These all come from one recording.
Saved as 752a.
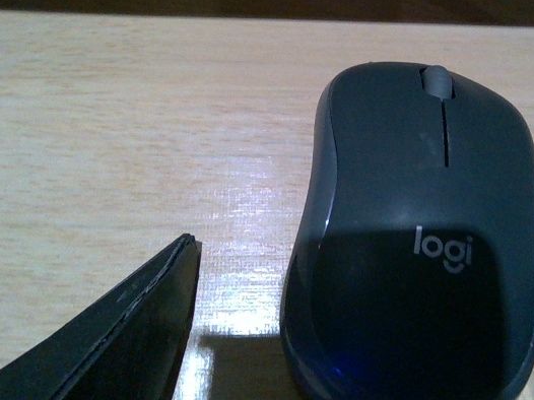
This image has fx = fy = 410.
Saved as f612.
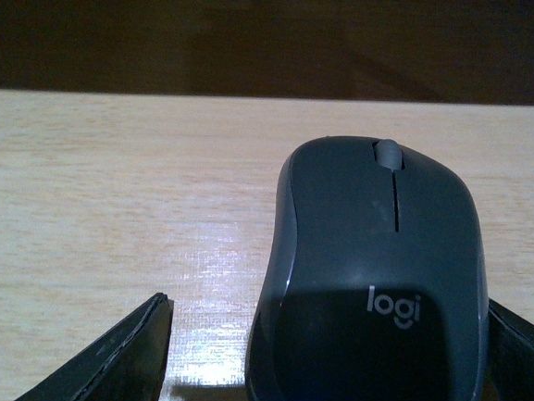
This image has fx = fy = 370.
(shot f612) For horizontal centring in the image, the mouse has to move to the left.
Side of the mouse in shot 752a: right.
